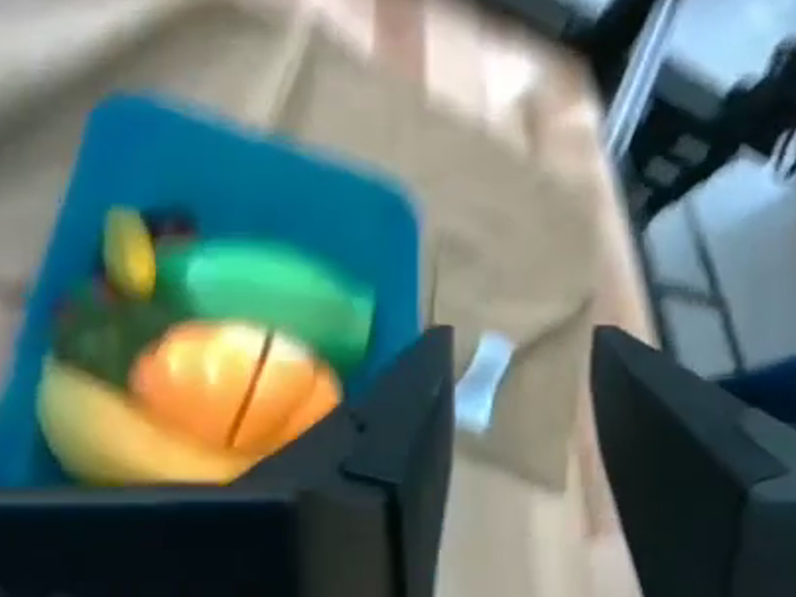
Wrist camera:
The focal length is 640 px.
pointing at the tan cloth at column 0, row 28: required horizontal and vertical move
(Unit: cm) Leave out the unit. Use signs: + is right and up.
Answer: [-22.4, 5.1]
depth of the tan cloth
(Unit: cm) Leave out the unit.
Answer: 28.4
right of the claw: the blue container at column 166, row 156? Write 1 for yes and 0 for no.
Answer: 0
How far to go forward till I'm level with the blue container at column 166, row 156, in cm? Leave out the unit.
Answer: 14.2
